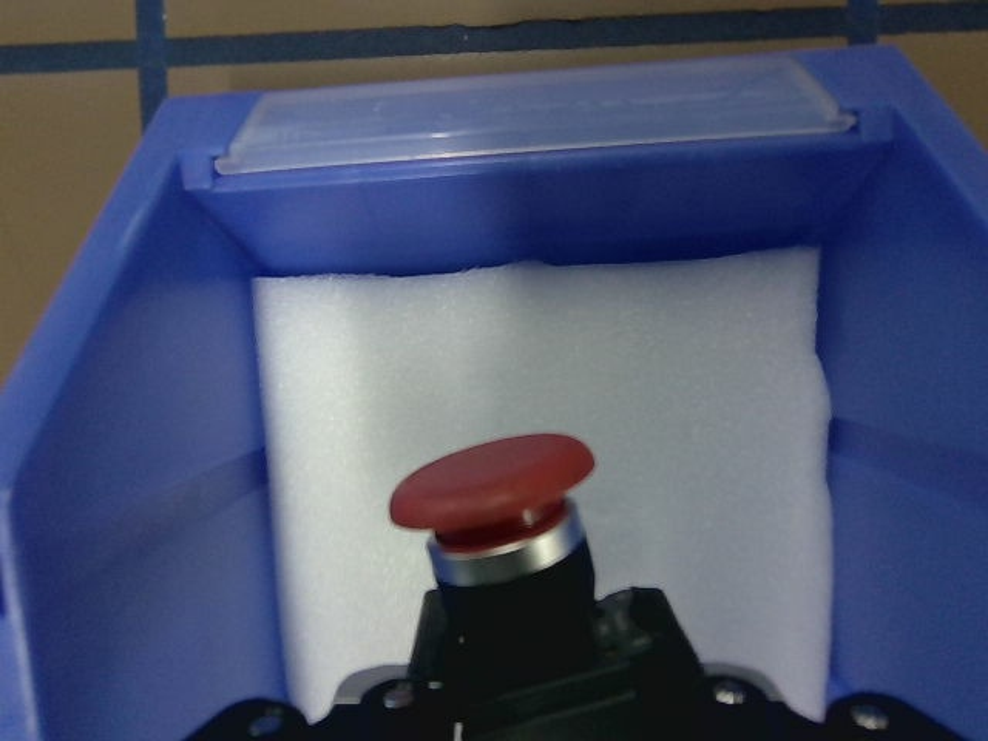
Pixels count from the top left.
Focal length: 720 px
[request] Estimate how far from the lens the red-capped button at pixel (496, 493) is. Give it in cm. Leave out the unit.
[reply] 14.0
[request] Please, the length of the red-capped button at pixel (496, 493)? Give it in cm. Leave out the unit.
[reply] 4.2
